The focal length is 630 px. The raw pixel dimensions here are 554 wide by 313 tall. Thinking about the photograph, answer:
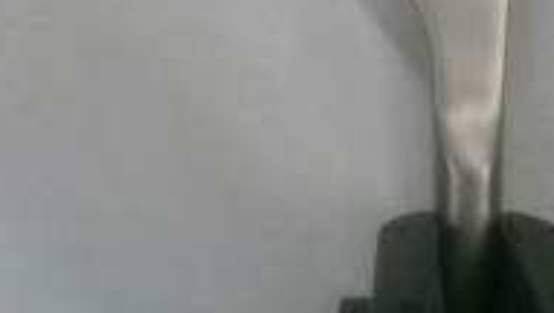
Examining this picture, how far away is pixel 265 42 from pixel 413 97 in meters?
0.030

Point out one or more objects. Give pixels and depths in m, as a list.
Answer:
- knife (465, 91): 0.084 m

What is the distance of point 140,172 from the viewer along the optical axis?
131 mm

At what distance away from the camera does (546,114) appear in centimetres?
11.0

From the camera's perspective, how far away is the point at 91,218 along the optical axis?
13.4 centimetres

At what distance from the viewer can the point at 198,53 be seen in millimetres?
129

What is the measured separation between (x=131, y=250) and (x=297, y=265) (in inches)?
1.30

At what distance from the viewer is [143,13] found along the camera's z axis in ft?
0.435

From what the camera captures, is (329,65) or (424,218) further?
(329,65)

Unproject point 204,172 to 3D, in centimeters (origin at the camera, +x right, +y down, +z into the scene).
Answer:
(-1.3, 0.3, 12.8)

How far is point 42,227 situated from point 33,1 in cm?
4.4

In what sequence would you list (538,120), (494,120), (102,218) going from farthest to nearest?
(102,218) → (538,120) → (494,120)

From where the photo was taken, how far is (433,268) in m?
0.077

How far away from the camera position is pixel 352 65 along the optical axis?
12.1 centimetres

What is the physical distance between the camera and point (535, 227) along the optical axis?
0.083 meters

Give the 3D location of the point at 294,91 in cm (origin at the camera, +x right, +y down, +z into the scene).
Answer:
(0.4, -1.2, 12.4)

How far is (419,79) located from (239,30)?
36mm

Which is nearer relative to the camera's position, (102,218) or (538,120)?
(538,120)
